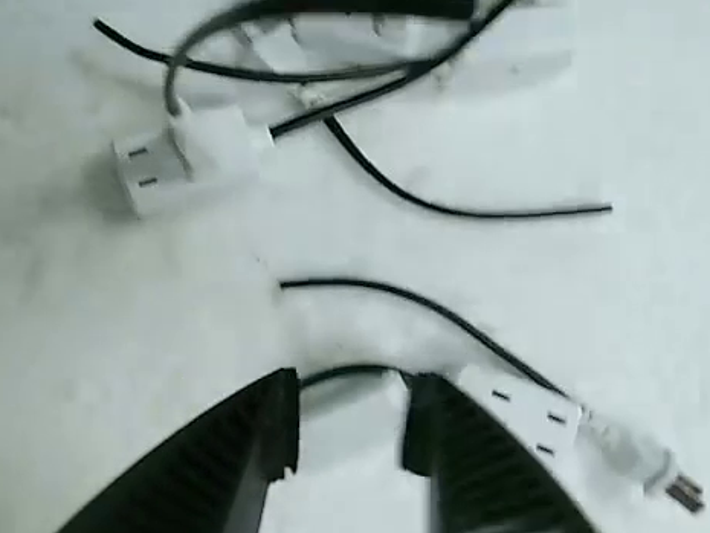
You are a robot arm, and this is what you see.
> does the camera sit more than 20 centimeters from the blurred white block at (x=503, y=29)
Yep.
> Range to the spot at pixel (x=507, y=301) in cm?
27.1 centimeters.
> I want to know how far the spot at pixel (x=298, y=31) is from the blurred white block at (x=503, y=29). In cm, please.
8.0 centimeters.
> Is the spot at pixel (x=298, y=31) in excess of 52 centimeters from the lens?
Nope.
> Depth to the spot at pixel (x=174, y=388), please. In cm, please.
25.0 centimeters.
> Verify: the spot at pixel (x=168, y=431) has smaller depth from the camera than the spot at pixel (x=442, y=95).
Yep.
